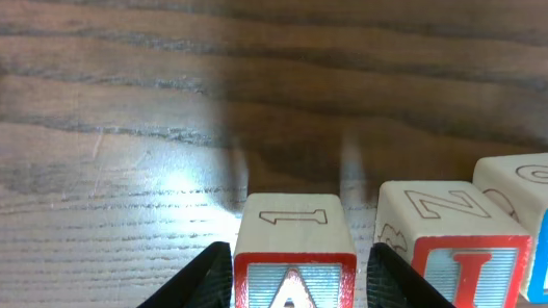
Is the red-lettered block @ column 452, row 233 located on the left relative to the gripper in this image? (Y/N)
N.

